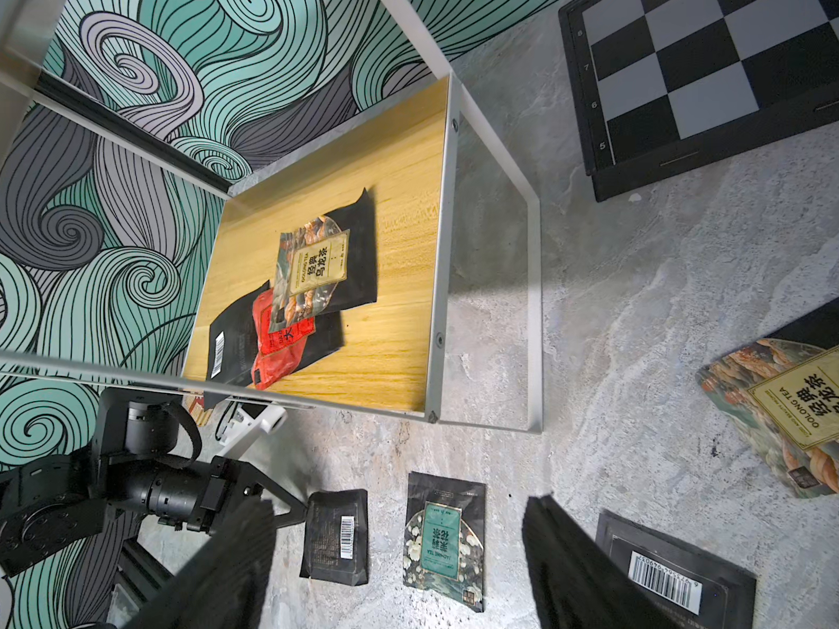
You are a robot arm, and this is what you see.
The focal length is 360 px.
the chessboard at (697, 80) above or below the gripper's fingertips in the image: Above
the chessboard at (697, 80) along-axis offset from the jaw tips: 23 cm
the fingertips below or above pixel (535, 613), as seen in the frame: Above
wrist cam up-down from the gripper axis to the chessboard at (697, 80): Up 11 cm
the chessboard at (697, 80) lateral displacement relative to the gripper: Right 21 cm
